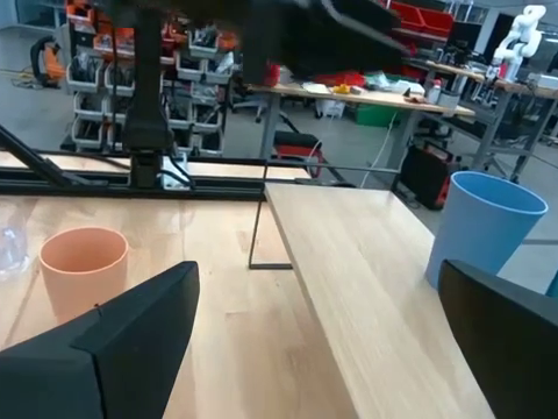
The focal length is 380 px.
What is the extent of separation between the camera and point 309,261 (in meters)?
0.38

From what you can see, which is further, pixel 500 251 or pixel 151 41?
pixel 151 41

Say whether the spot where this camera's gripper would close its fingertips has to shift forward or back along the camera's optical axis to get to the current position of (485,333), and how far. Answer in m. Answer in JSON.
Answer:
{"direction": "back", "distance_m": 0.025}

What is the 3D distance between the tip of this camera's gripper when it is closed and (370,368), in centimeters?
19.5

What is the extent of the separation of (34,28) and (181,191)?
5971 mm

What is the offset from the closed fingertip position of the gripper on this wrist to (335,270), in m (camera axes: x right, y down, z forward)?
(0.044, 0.041, 0.259)

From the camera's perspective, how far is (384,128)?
169.88 inches

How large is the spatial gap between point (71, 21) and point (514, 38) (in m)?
3.27

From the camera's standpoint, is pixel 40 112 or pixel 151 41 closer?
pixel 151 41

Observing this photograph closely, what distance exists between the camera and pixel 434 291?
365mm

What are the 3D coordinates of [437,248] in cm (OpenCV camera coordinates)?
(15.6, 3.8, 36.5)

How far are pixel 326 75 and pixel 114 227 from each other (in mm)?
498

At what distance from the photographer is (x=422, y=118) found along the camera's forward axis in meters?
4.15

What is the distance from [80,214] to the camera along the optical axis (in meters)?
0.63

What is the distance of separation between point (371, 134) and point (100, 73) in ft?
9.48

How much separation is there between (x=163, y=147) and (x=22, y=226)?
254mm

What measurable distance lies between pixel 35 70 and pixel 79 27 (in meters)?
2.30

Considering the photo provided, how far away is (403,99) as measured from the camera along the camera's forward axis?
278.8 cm

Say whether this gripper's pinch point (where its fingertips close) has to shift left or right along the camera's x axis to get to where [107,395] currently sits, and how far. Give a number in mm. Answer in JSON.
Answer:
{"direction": "left", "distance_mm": 40}

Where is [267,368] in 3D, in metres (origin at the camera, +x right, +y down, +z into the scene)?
(-0.013, 0.182, 0.428)

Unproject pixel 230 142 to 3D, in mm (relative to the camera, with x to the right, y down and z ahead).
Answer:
(-425, -591, 3331)

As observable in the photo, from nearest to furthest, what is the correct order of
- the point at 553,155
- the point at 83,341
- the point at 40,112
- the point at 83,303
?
the point at 83,341 < the point at 83,303 < the point at 40,112 < the point at 553,155

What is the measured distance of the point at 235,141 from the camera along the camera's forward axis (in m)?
3.38

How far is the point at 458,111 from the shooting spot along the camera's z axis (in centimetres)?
285.9

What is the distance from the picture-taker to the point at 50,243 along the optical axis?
1.180 feet

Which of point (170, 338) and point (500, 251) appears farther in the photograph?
point (500, 251)

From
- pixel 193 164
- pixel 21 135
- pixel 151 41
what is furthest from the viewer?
pixel 21 135
